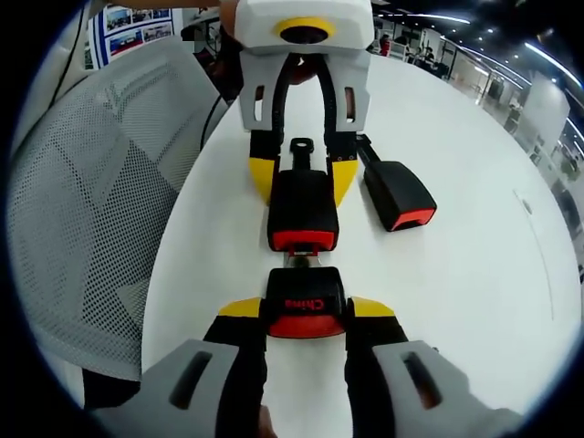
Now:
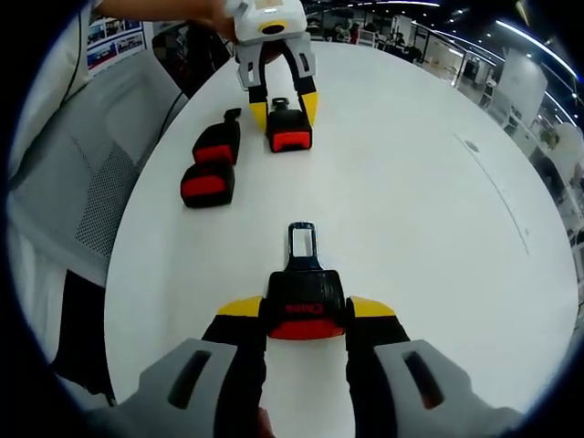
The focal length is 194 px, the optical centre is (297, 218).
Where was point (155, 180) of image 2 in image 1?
[201, 241]
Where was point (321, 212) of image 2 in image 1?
[438, 323]
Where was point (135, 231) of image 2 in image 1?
[182, 330]
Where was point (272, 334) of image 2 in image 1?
on the gripper
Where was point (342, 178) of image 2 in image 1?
[452, 274]
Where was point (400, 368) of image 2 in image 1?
on the gripper
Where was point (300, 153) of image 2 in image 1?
[412, 234]
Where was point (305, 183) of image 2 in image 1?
[423, 285]
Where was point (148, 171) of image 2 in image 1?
[185, 217]
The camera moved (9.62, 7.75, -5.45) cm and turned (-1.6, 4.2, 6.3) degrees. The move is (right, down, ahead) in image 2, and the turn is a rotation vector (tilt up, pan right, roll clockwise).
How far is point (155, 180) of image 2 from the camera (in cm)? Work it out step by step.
In image 1: (201, 241)
Lens distortion: too large to triangulate
Depth by eye: about 20.6 cm
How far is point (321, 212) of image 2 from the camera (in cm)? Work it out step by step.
In image 1: (438, 323)
Lens distortion: too large to triangulate
Depth by eye: about 17.8 cm
